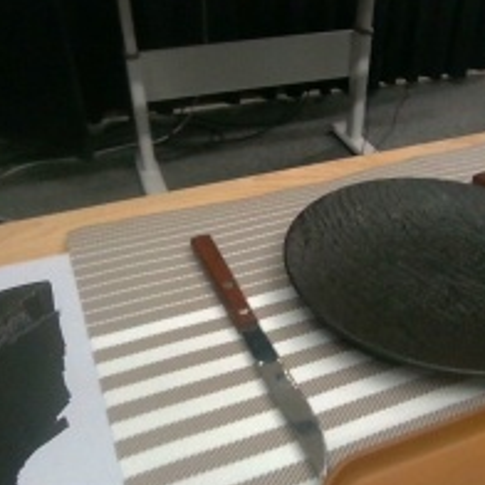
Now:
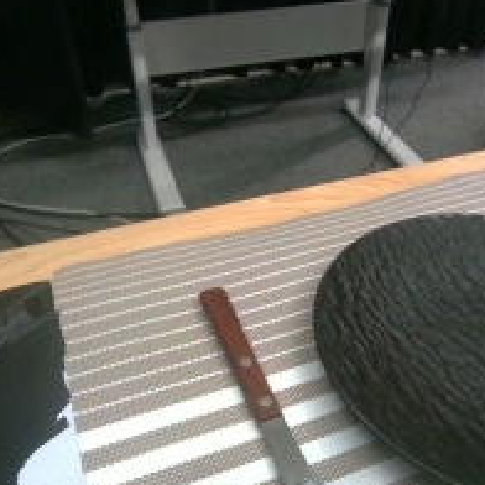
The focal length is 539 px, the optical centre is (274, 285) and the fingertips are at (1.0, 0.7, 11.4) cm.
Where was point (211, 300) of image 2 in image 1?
[200, 243]
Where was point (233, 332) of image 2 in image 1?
[219, 266]
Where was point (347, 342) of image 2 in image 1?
[311, 269]
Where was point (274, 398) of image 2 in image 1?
[251, 310]
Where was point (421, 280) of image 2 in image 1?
[376, 227]
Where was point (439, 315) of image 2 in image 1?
[389, 252]
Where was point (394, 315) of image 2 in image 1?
[352, 251]
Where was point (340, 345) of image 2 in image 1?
[305, 271]
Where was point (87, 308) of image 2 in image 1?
[94, 254]
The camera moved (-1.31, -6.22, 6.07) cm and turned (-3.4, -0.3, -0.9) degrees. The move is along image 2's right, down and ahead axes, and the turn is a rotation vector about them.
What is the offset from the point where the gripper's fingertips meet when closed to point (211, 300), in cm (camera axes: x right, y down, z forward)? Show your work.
Match in image 1: (200, 243)
Lens distortion: small
Without the rotation = (200, 243) rotated by (3.4, 0.3, 0.9) degrees = (203, 210)
Shift in y = 210 − 300 = -90 px
Pixels from centre = 210 − 285 = -75 px
Depth = (focal length × move down − pixels from centre × move ahead) ÷ shift = (539 × (-6.22) − (-75) × 6.07) ÷ (-90) = (-3352.58 − (-455.25)) ÷ (-90) = -2897.33 ÷ (-90) = 32.2 cm
Right of the camera = (x − centre x) × depth ÷ focal length = (211 − 274) × 32.2 ÷ 539 = -3.8 cm
Down from the camera = (y − centre y) × depth ÷ focal length = (300 − 285) × 32.2 ÷ 539 = 0.9 cm
From the fingertips = (right, down, depth) − fingertips = (-3.8, 0.9, 32.2) − (1.0, 0.7, 11.4) = (-4.8, 0.2, 20.8) cm
Between the fingers? no
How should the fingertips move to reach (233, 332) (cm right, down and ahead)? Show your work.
Match in image 1: (219, 266)
Lens distortion: small
Without the rotation = (219, 266) rotated by (3.4, 0.3, 0.9) degrees = (222, 233)
Shift in y = 233 − 332 = -99 px
Pixels from centre = 233 − 285 = -52 px
Depth = (focal length × move down − pixels from centre × move ahead) ÷ shift = (539 × (-6.22) − (-52) × 6.07) ÷ (-99) = (-3352.58 − (-315.64)) ÷ (-99) = -3036.94 ÷ (-99) = 30.7 cm
Right of the camera = (x − centre x) × depth ÷ focal length = (233 − 274) × 30.7 ÷ 539 = -2.3 cm
Down from the camera = (y − centre y) × depth ÷ focal length = (332 − 285) × 30.7 ÷ 539 = 2.7 cm
From the fingertips = (right, down, depth) − fingertips = (-2.3, 2.7, 30.7) − (1.0, 0.7, 11.4) = (-3.3, 2.0, 19.3) cm
Between the fingers? no
